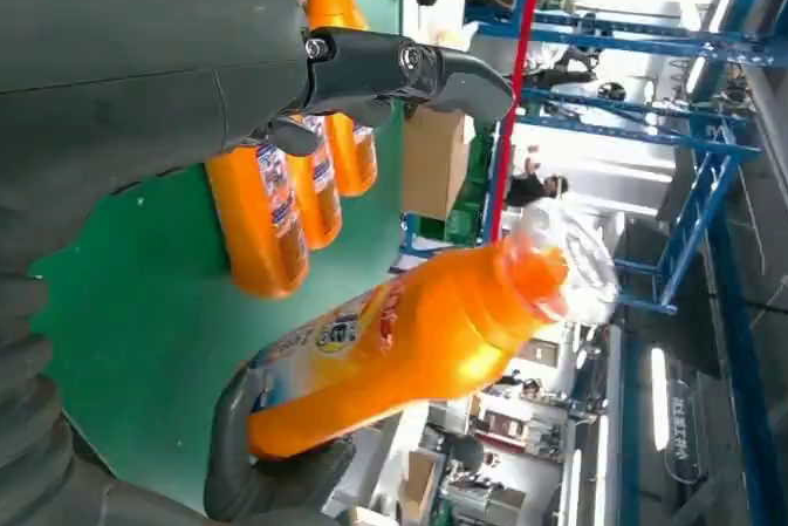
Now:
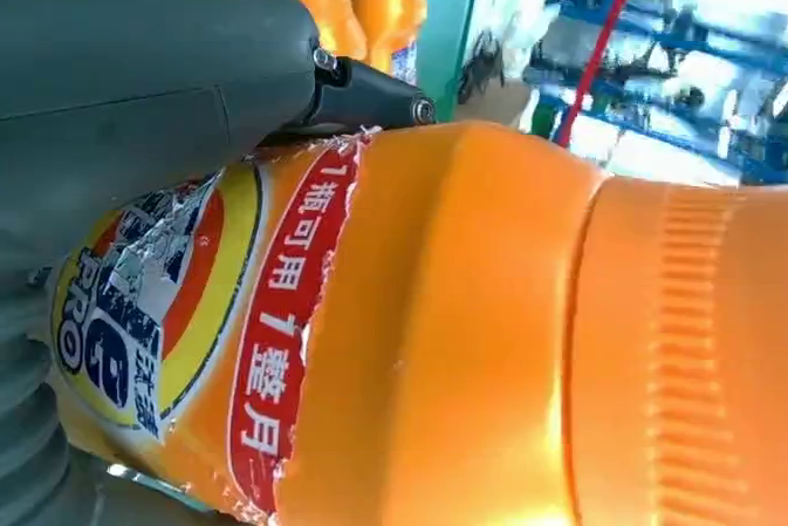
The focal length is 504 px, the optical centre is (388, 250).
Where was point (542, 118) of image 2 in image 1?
[483, 132]
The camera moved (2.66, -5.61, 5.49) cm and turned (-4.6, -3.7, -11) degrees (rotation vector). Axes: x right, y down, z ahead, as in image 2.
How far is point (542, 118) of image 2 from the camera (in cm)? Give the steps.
Match in image 1: (483, 132)
Lens distortion: small
Without the rotation = (483, 132) rotated by (4.6, 3.7, 11) degrees = (545, 111)
Shift in y = 111 - 118 = -7 px, too small to triangulate
Estimated depth: about 274.8 cm
